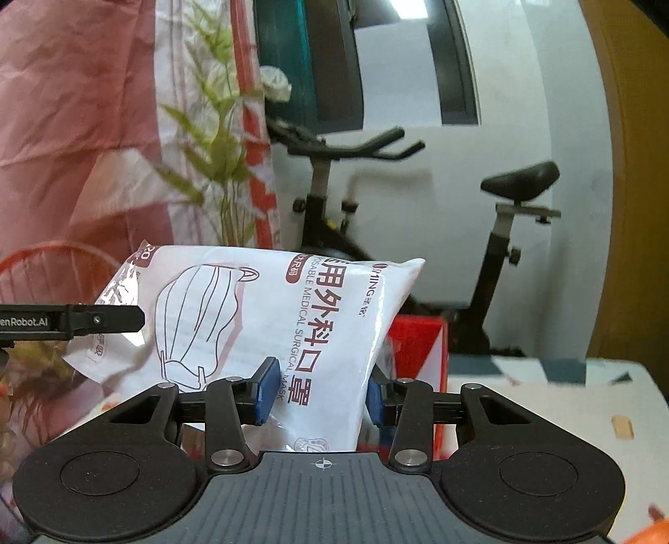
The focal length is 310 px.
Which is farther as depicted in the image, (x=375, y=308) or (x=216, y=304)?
(x=216, y=304)

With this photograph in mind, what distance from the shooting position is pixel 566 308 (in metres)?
0.717

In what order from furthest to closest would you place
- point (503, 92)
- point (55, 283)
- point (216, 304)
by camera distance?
point (503, 92)
point (55, 283)
point (216, 304)

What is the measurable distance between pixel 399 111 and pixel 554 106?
633 mm

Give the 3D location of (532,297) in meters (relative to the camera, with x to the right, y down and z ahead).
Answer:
(0.819, 0.019, 1.002)

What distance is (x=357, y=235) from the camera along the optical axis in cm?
122.6

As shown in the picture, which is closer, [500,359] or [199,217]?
[500,359]

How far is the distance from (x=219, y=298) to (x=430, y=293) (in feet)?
3.680

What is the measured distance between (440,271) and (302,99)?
103.3 centimetres

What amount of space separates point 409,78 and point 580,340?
3.719 feet

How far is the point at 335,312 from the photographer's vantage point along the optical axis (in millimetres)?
144

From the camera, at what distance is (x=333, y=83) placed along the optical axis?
1.209m

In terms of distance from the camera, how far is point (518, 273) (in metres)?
1.002

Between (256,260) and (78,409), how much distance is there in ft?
1.661

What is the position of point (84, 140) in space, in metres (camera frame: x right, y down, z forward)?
(-0.399, -0.257, 0.368)

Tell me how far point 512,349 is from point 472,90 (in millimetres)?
1056

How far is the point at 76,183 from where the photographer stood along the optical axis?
37.5cm

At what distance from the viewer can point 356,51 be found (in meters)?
1.061

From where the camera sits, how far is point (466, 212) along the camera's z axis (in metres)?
1.016

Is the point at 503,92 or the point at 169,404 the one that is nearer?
the point at 169,404

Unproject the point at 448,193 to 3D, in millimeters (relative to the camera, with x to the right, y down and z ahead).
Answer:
(465, -356, 1024)

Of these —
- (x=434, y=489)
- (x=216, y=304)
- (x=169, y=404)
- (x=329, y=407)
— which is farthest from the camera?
(x=216, y=304)

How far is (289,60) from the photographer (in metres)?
1.243
